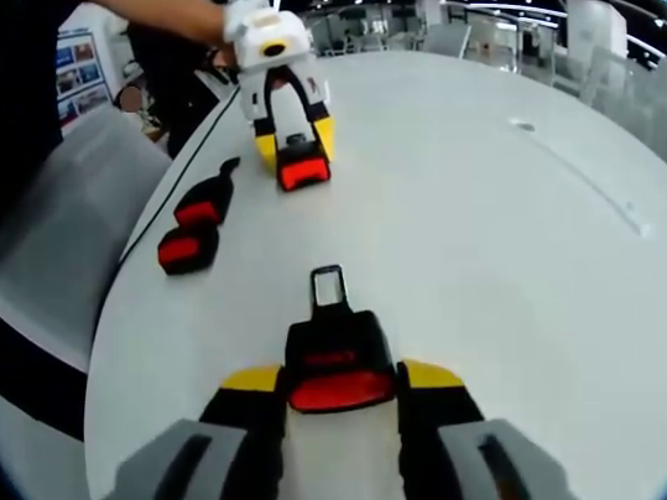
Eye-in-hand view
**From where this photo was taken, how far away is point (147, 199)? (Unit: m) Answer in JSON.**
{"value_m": 0.346}

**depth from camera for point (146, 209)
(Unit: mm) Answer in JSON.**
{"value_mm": 310}

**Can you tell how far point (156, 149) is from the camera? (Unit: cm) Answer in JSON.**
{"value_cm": 40.5}

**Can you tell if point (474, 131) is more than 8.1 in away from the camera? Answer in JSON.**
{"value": true}

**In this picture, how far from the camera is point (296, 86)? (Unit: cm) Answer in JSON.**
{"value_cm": 24.8}

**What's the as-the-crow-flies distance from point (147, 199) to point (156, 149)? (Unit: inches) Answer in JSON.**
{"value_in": 5.5}

